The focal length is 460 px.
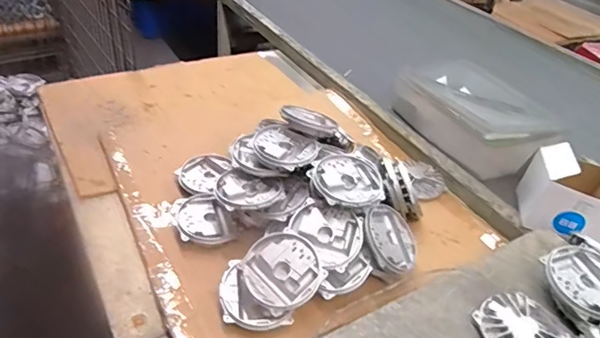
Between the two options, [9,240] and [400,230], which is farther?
[9,240]

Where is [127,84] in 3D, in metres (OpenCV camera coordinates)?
(-0.419, -0.206, 1.112)

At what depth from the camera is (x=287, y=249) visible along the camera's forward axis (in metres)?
0.658

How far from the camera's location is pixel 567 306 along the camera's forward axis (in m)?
0.595

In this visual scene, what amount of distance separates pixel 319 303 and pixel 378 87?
1194mm

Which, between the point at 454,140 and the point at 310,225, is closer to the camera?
the point at 310,225

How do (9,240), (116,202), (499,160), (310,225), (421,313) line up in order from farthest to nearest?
(9,240) > (499,160) > (116,202) > (310,225) > (421,313)

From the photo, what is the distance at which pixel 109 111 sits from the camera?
1.019 metres

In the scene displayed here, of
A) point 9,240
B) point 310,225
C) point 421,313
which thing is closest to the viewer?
point 421,313

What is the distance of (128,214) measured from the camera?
77.1 centimetres

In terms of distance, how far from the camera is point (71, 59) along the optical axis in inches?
85.75

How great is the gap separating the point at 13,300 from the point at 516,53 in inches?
69.24

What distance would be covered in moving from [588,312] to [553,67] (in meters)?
1.099

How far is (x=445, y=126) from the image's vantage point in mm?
1011

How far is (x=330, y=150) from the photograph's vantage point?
2.575ft

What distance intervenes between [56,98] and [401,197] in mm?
785

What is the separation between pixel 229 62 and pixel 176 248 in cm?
67.6

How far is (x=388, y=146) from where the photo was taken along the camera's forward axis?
1013mm

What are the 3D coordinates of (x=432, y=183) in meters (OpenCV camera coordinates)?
(0.263, 0.028, 0.909)

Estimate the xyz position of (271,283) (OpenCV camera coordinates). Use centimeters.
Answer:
(-4.0, 16.0, 63.9)

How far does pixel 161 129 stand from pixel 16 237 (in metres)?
0.741

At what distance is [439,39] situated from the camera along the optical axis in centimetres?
161.1

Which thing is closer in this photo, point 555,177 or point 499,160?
point 555,177
